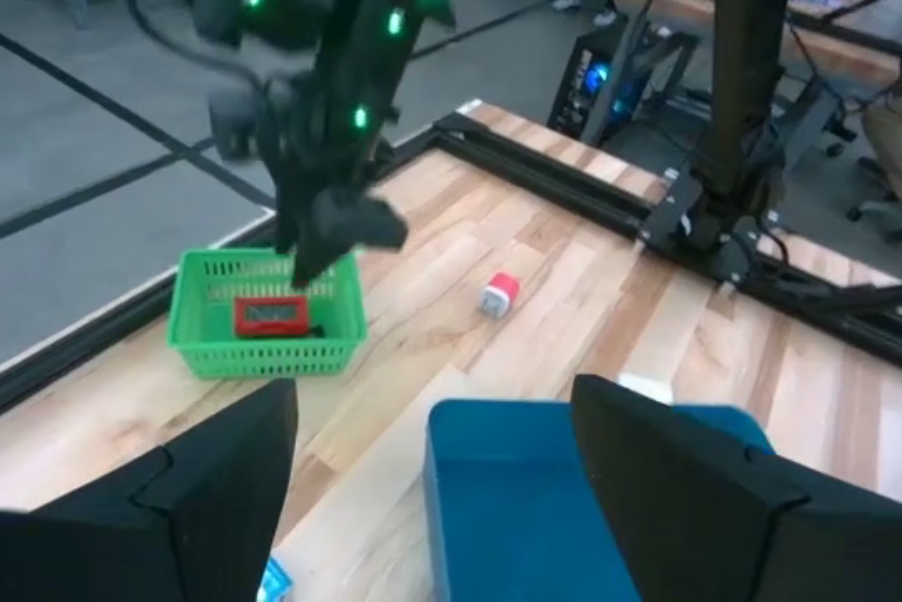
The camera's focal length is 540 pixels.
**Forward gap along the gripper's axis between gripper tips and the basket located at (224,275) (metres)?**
0.378

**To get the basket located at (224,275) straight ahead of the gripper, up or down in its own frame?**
down

